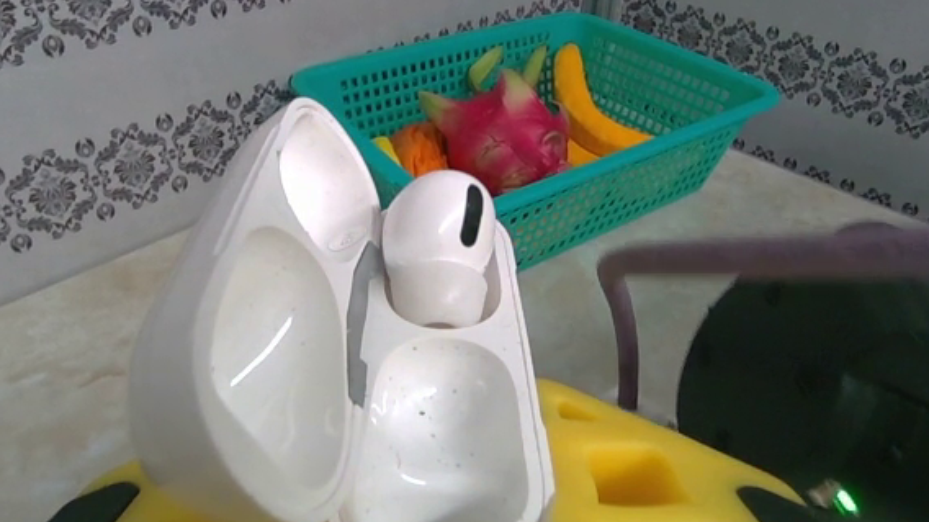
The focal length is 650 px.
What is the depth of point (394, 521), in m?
0.061
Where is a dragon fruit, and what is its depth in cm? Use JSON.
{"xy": [504, 136], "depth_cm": 50.5}
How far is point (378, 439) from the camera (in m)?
0.067
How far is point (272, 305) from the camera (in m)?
0.063
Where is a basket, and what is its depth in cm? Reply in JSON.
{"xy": [664, 90], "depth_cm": 62.2}
